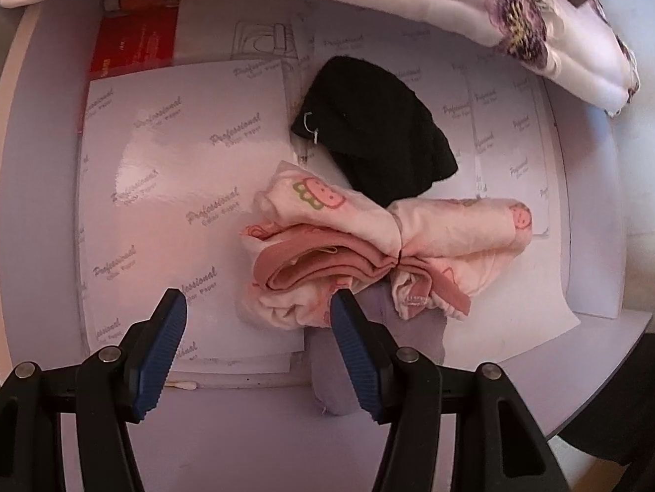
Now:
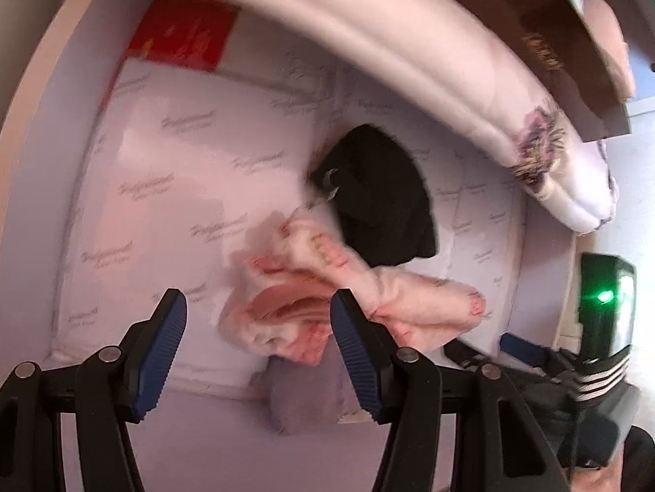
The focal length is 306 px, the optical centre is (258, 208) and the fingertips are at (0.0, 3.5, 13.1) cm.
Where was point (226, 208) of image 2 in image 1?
[216, 186]
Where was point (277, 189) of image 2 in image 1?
[264, 152]
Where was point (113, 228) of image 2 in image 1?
[114, 237]
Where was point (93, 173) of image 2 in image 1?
[86, 192]
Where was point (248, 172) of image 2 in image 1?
[228, 144]
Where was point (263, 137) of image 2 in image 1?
[235, 106]
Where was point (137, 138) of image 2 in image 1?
[116, 147]
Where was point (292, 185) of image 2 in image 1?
[279, 144]
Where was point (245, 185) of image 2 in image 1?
[230, 157]
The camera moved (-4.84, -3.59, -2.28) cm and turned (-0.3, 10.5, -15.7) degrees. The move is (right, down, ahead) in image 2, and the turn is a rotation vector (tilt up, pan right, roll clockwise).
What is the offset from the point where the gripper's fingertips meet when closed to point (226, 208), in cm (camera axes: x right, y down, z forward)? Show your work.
Match in image 1: (216, 186)
Lens distortion: small
With the camera's turn undone = (216, 186) rotated by (0.3, -10.5, 15.7) degrees = (166, 165)
Parallax in x = 166 - 226 = -60 px
Pixels from centre = 166 - 258 = -92 px
Depth = (focal length * move right - pixels from centre * move ahead) / parallax = (306 * (-4.84) - (-92) * (-2.28)) / (-60) = (-1481.04 - 209.76) / (-60) = -1690.8 / (-60) = 28.2 cm
Right of the camera = (x - centre x) * depth / focal length = (226 - 258) * 28.2 / 306 = -2.9 cm
Down from the camera = (y - centre y) * depth / focal length = (208 - 208) * 28.2 / 306 = 0.0 cm
From the fingertips = (right, down, depth) - fingertips = (-2.9, 0.0, 28.2) - (0.0, 3.5, 13.1) = (-2.9, -3.5, 15.1) cm
Between the fingers? no
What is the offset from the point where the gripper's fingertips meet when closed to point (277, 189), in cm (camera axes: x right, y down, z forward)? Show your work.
Match in image 1: (264, 152)
Lens distortion: small
With the camera's turn undone = (264, 152) rotated by (0.3, -10.5, 15.7) degrees = (224, 146)
Parallax in x = 224 - 277 = -53 px
Pixels from centre = 224 - 258 = -34 px
Depth = (focal length * move right - pixels from centre * move ahead) / parallax = (306 * (-4.84) - (-34) * (-2.28)) / (-53) = (-1481.04 - 77.52) / (-53) = -1558.56 / (-53) = 29.4 cm
Right of the camera = (x - centre x) * depth / focal length = (277 - 258) * 29.4 / 306 = 1.8 cm
Down from the camera = (y - centre y) * depth / focal length = (189 - 208) * 29.4 / 306 = -1.8 cm
From the fingertips = (right, down, depth) - fingertips = (1.8, -1.8, 29.4) - (0.0, 3.5, 13.1) = (1.8, -5.3, 16.3) cm
Between the fingers? no
